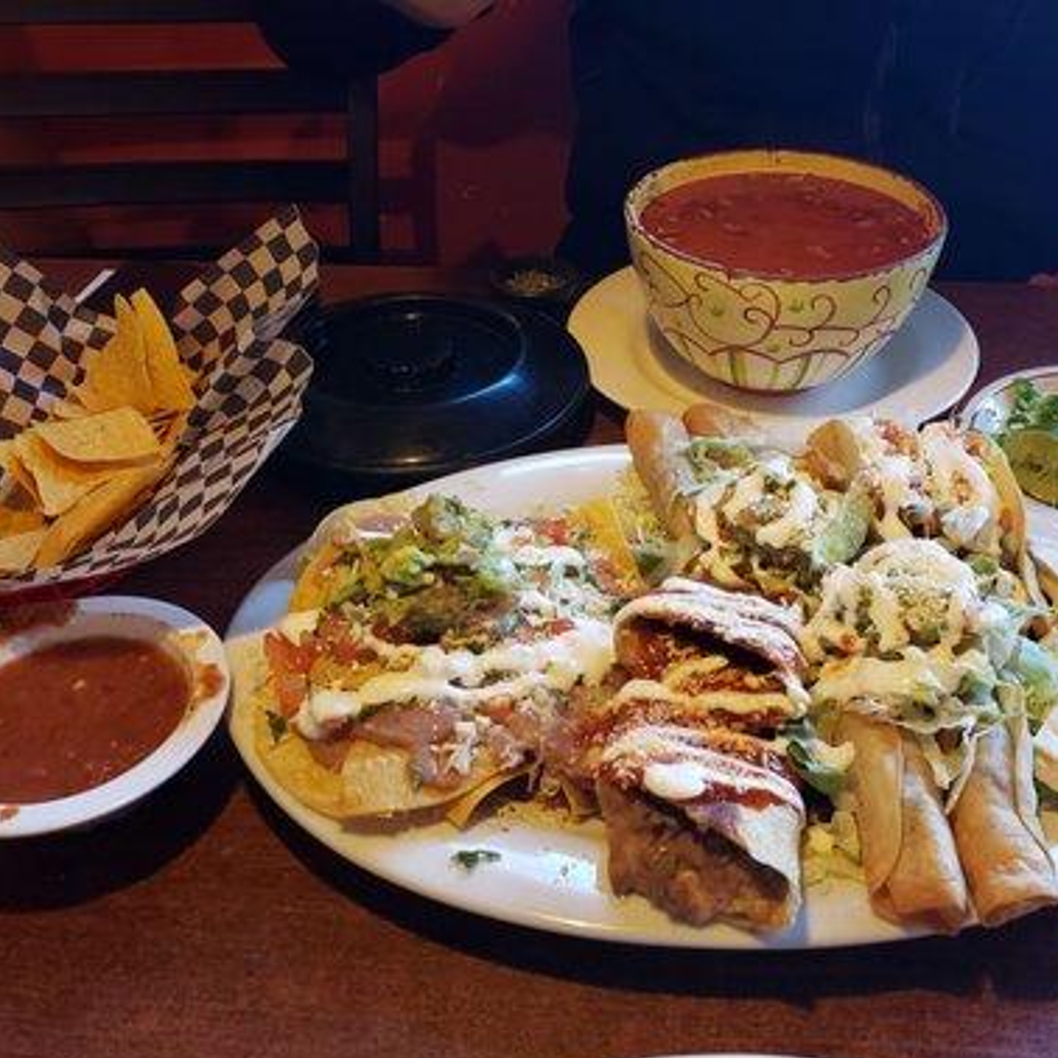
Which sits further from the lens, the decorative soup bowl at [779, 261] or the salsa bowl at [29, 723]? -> decorative soup bowl
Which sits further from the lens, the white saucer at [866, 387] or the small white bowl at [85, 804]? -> white saucer
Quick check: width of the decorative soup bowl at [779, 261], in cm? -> 13.9
